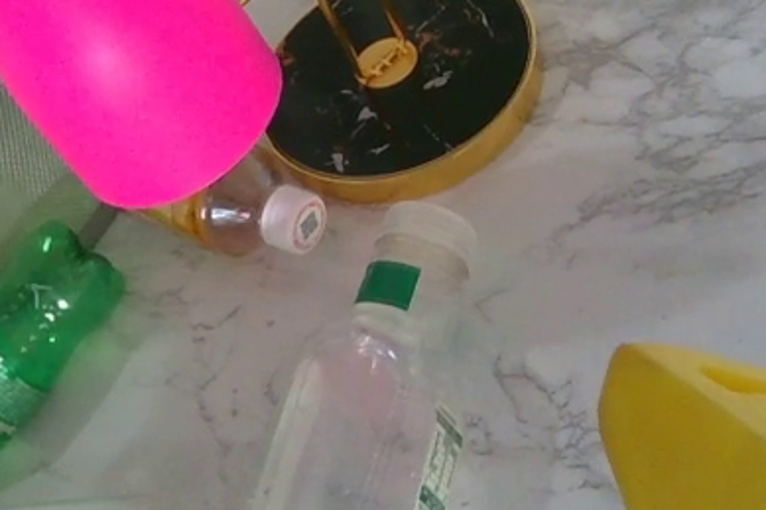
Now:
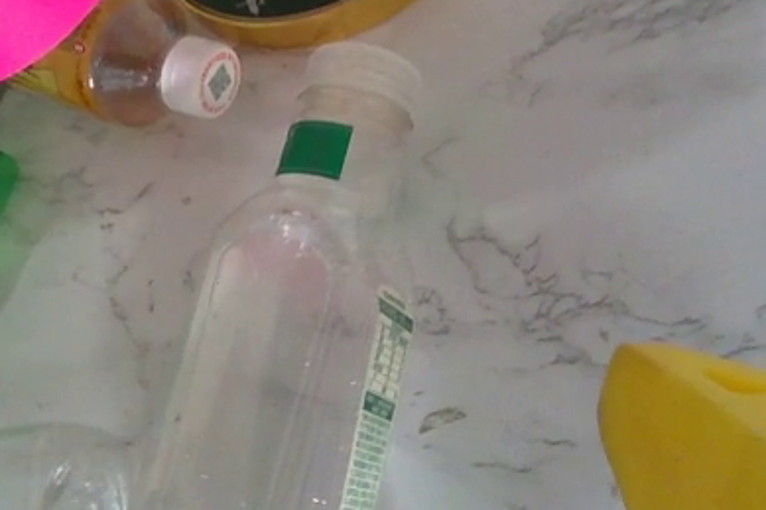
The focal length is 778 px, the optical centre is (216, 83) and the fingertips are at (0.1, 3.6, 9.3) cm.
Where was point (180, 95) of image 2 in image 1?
[276, 232]
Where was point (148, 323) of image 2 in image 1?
[231, 426]
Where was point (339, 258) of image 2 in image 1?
[403, 380]
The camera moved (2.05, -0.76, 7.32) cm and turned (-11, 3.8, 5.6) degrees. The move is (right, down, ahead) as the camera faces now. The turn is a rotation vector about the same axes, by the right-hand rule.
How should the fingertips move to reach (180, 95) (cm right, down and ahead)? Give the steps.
Match in image 1: (276, 232)
Lens distortion: small
Corrected for the turn = (276, 232) rotated by (11, -3.8, -5.6) degrees = (230, 77)
Parallax in x = 230 - 180 = 50 px
Pixels from centre = 230 - 216 = 14 px
Depth = (focal length · move right - pixels from centre · move ahead) / parallax = (778 · 2.05 - 14 · 7.32) / 50 = (1594.9 - 102.48) / 50 = 1492.42 / 50 = 29.8 cm
Right of the camera = (x - centre x) · depth / focal length = (180 - 216) · 29.8 / 778 = -1.4 cm
Down from the camera = (y - centre y) · depth / focal length = (95 - 83) · 29.8 / 778 = 0.5 cm
Offset = (right, down, depth) - fingertips = (-1.4, 0.5, 29.8) - (0.1, 3.6, 9.3) = (-1.5, -3.1, 20.5) cm
Would closing now pinch that exact spot? no
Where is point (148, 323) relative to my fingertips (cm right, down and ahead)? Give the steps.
Match in image 1: (231, 426)
Lens distortion: small
Corrected for the turn = (231, 426) rotated by (11, -3.8, -5.6) degrees = (204, 259)
Parallax in y = 259 - 323 = -64 px
Pixels from centre = 259 - 83 = 176 px
Depth = (focal length · move down - pixels from centre · move ahead) / parallax = (778 · (-0.76) - 176 · 7.32) / (-64) = (-591.28 - 1288.32) / (-64) = -1879.6 / (-64) = 29.4 cm
Right of the camera = (x - centre x) · depth / focal length = (148 - 216) · 29.4 / 778 = -2.6 cm
Down from the camera = (y - centre y) · depth / focal length = (323 - 83) · 29.4 / 778 = 9.1 cm
Offset = (right, down, depth) - fingertips = (-2.6, 9.1, 29.4) - (0.1, 3.6, 9.3) = (-2.7, 5.5, 20.1) cm
Would closing now pinch that exact spot? no
